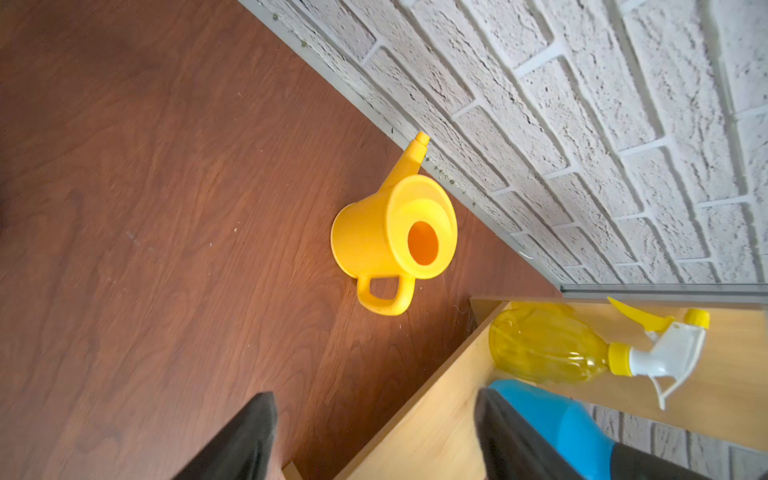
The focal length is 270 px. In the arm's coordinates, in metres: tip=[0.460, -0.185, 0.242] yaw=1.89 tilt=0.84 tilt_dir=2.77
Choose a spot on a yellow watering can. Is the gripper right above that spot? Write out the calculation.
Yellow watering can: at (393, 234)
Going straight down, the gripper lands at: (251, 327)
Offset right in the picture ≈ 0.090 m
Offset up in the picture ≈ 0.082 m
Picture right, in the arm's axes = (cos(yaw), sin(yaw)) = (cos(1.89), sin(1.89)) = (-0.314, 0.949)
Picture up, in the arm's axes = (-sin(yaw), cos(yaw)) = (-0.949, -0.314)
Move = offset right × picture right + offset up × picture up = 0.090 × (-0.314, 0.949) + 0.082 × (-0.949, -0.314) = (-0.106, 0.060) m
Goal = tip + move = (0.460, -0.185) + (-0.106, 0.060) = (0.354, -0.125) m
Distance to move = √((-0.106)² + 0.060²) = 0.122 m
Lined up (within 0.02 m)? 0.122 ≥ 0.02, so no
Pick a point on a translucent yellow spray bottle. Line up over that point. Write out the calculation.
Translucent yellow spray bottle: at (545, 347)
Going straight down, the gripper lands at: (251, 327)
Offset right in the picture ≈ 0.297 m
Offset up in the picture ≈ -0.029 m
Picture right, in the arm's axes = (cos(yaw), sin(yaw)) = (cos(1.89), sin(1.89)) = (-0.314, 0.949)
Picture up, in the arm's axes = (-sin(yaw), cos(yaw)) = (-0.949, -0.314)
Move = offset right × picture right + offset up × picture up = 0.297 × (-0.314, 0.949) + (-0.029) × (-0.949, -0.314) = (-0.066, 0.291) m
Goal = tip + move = (0.460, -0.185) + (-0.066, 0.291) = (0.394, 0.106) m
Distance to move = √((-0.066)² + 0.291²) = 0.298 m
Already lined up (within 0.02 m)? 0.298 ≥ 0.02, so no
